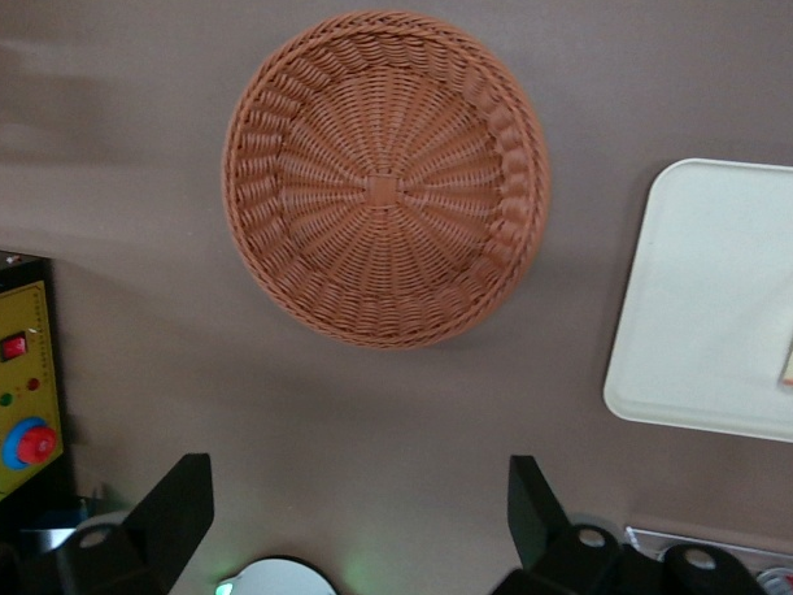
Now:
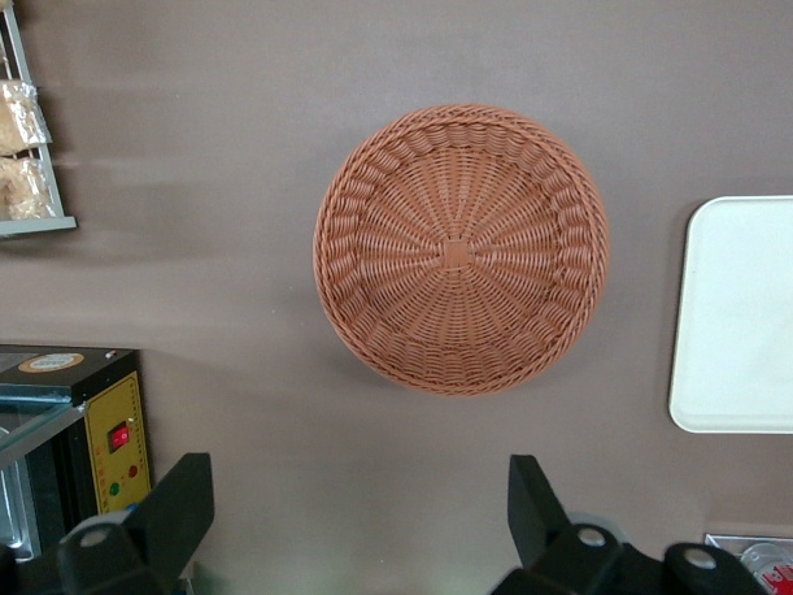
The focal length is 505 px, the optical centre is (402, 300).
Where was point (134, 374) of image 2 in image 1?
[40, 284]
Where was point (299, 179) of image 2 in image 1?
[222, 88]
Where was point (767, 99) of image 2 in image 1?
[764, 45]
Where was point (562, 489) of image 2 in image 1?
[480, 460]
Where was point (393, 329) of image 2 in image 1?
[312, 267]
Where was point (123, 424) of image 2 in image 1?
[22, 334]
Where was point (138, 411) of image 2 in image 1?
[44, 323]
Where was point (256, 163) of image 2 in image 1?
[177, 63]
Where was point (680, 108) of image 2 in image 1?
[659, 46]
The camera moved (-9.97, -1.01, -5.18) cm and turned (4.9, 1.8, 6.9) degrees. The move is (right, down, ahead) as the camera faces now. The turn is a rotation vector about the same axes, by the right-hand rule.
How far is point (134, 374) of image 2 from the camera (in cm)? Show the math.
In image 1: (40, 284)
Lens distortion: small
Without the rotation = (40, 284) rotated by (-4.9, -1.8, -6.9) degrees = (17, 373)
Parallax in x = 17 − 134 = -117 px
Pixels from centre = 17 − 402 = -385 px
Depth = (focal length × move right − pixels from centre × move ahead) ÷ parallax = (505 × (-9.97) − (-385) × (-5.18)) ÷ (-117) = (-5034.85 − 1994.3) ÷ (-117) = -7029.15 ÷ (-117) = 60.1 cm
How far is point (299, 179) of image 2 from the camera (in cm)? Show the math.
In image 1: (222, 88)
Lens distortion: small
Without the rotation = (222, 88) rotated by (-4.9, -1.8, -6.9) degrees = (188, 158)
Parallax in x = 188 − 299 = -111 px
Pixels from centre = 188 − 402 = -214 px
Depth = (focal length × move right − pixels from centre × move ahead) ÷ parallax = (505 × (-9.97) − (-214) × (-5.18)) ÷ (-111) = (-5034.85 − 1108.52) ÷ (-111) = -6143.37 ÷ (-111) = 55.3 cm
